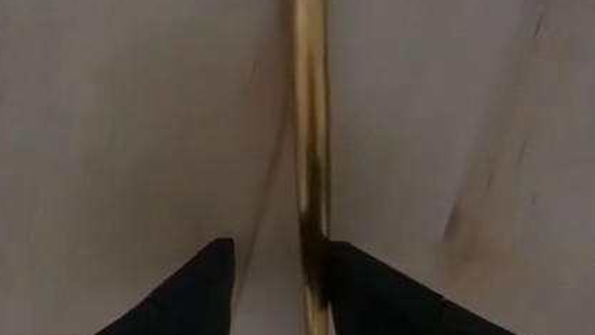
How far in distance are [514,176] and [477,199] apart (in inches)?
0.41

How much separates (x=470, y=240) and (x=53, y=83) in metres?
0.102

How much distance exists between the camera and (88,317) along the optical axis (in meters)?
0.098

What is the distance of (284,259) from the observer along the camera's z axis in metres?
0.106

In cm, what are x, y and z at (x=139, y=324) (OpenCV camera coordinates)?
(-2.2, 2.2, 6.2)

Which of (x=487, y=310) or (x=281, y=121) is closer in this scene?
(x=281, y=121)

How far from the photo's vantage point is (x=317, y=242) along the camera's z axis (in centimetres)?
10.6

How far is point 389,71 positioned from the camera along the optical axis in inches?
4.10

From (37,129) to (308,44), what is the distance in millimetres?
58

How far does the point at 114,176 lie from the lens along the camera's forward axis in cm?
9.4

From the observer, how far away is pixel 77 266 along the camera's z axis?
0.314 feet

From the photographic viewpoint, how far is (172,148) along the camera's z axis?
96 millimetres

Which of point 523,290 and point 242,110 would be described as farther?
point 523,290

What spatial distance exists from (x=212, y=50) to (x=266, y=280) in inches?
2.08

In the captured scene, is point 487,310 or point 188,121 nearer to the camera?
point 188,121

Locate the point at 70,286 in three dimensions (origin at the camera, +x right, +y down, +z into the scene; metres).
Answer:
(-0.051, 0.026, 0.096)

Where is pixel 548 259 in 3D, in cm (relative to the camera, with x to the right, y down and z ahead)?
(6.4, 2.4, 12.5)

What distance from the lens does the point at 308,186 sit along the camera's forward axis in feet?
0.338

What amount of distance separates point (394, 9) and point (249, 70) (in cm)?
3.3

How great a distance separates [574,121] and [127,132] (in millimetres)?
104

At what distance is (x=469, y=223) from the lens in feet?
0.383
